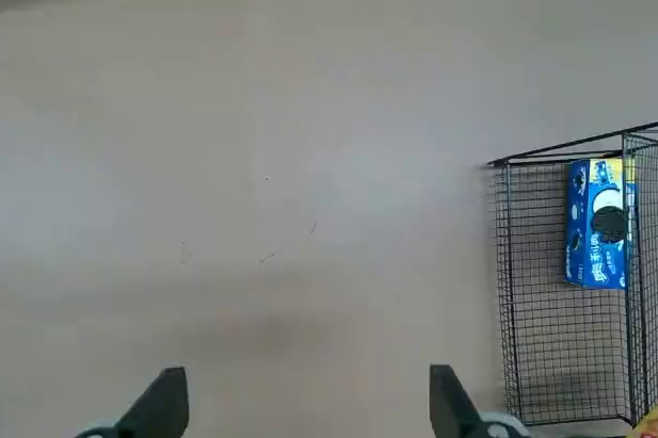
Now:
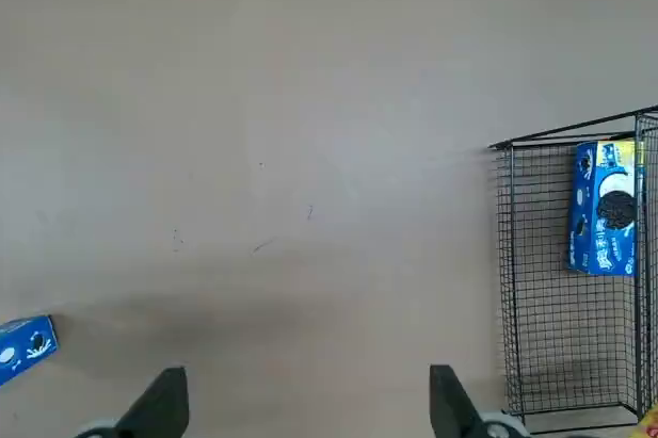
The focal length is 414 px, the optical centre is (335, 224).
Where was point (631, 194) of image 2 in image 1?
[622, 209]
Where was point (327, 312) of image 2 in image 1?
[330, 323]
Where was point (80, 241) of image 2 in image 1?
[91, 252]
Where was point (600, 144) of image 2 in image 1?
[593, 161]
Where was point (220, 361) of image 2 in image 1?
[224, 371]
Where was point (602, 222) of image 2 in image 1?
[596, 236]
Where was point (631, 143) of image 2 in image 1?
[621, 161]
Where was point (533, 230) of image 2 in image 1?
[530, 244]
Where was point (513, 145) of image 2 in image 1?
[509, 162]
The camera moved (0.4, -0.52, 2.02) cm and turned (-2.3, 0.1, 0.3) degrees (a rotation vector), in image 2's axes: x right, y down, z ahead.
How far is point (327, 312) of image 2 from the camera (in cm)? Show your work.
Match in image 1: (330, 323)
Lens distortion: small
Corrected for the turn = (330, 323) rotated by (2.3, -0.1, -0.3) degrees = (330, 306)
Disparity in y = 306 - 312 = -6 px, too small to triangulate
Depth ≈ 59.9 cm
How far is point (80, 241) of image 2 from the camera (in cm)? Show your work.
Match in image 1: (91, 252)
Lens distortion: small
Corrected for the turn = (91, 252) rotated by (2.3, -0.1, -0.3) degrees = (91, 237)
Disparity in x = 91 - 80 = 11 px
Pixels from centre = 91 - 335 = -244 px
Depth = (focal length × move right - pixels from centre × move ahead) / disparity = (414 × 0.4 - (-244) × 2.02) / 11 = (165.6 - (-492.88)) / 11 = 658.48 / 11 = 59.9 cm
